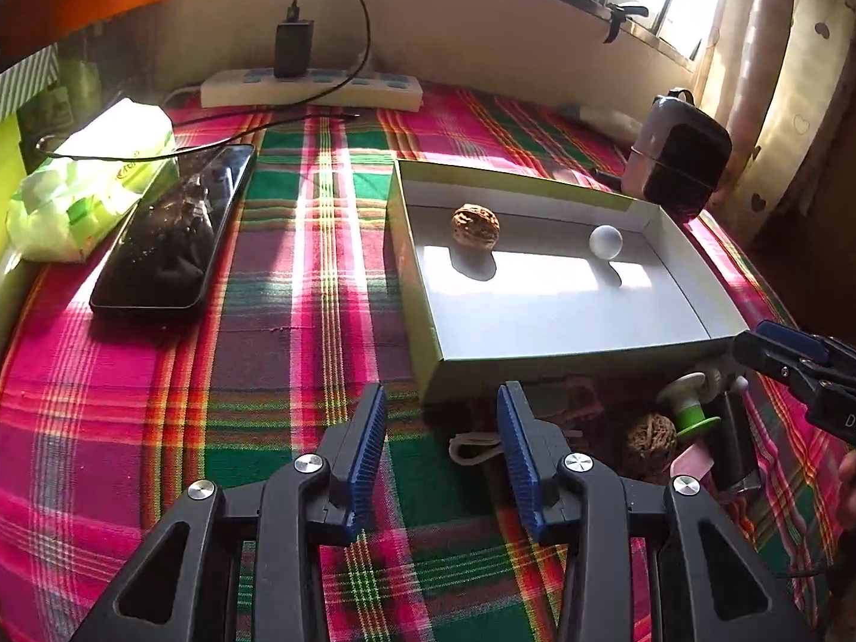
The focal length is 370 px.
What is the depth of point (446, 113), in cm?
40.1
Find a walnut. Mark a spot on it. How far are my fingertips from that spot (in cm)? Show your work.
Where the fingertips would meet: pixel (440, 394), depth ≈ 13.1 cm
Walnut: pixel (473, 222), depth ≈ 21.3 cm
Forward = object depth - fingertip depth = 21.3 - 13.1 = 8.2 cm
Right of the fingertips ≈ 1.9 cm
Down from the fingertips ≈ -7.9 cm
Straight-line distance = sqrt(forward^2 + right^2 + down^2) = sqrt(8.2^2 + 1.9^2 + (-7.9)^2) = 11.5 cm
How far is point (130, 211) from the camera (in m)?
0.168
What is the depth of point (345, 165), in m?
0.266
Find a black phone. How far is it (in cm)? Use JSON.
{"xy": [161, 260], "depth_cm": 15.5}
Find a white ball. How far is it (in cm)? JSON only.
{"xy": [606, 241], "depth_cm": 24.8}
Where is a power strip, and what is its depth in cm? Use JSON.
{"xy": [231, 88], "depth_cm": 30.2}
